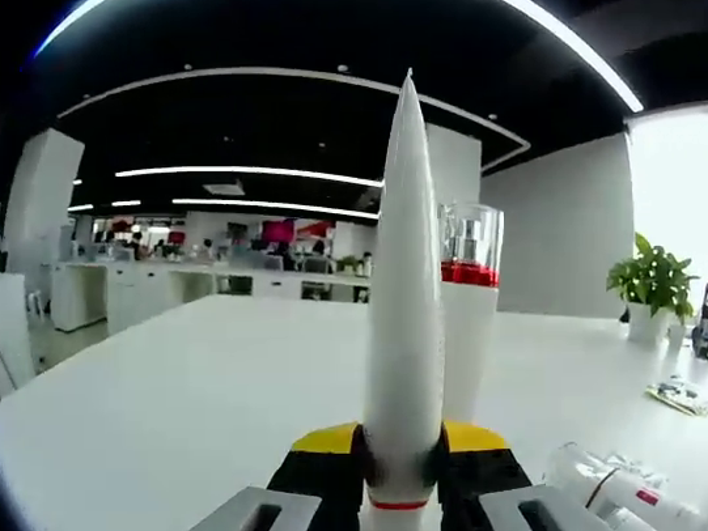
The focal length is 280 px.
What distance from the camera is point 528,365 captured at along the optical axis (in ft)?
1.13

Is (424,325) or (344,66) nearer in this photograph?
(424,325)

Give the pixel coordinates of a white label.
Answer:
[626, 498]

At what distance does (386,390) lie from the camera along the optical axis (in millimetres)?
83

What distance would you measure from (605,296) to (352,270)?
138.66 inches

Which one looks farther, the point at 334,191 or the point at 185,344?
the point at 334,191

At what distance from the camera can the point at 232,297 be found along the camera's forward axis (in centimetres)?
78.6

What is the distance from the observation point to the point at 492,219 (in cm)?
15.4

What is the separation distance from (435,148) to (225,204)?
384.6cm

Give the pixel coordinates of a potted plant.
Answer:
[653, 288]

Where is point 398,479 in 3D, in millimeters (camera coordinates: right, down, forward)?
(13, 73, 74)

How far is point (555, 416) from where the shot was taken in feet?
0.61

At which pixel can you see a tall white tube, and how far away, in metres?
[403,281], 0.085 metres

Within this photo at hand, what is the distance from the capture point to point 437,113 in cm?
271.0

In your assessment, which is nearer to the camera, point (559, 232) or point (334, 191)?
point (559, 232)

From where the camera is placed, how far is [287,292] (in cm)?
229.0

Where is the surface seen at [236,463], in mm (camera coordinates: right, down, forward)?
(-78, 116, 127)

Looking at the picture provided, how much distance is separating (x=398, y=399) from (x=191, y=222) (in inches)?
223.98

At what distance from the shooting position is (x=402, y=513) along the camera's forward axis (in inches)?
2.90

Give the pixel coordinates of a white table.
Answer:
[156,412]

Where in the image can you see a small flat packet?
(681, 395)

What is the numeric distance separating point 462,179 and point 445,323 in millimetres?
3289
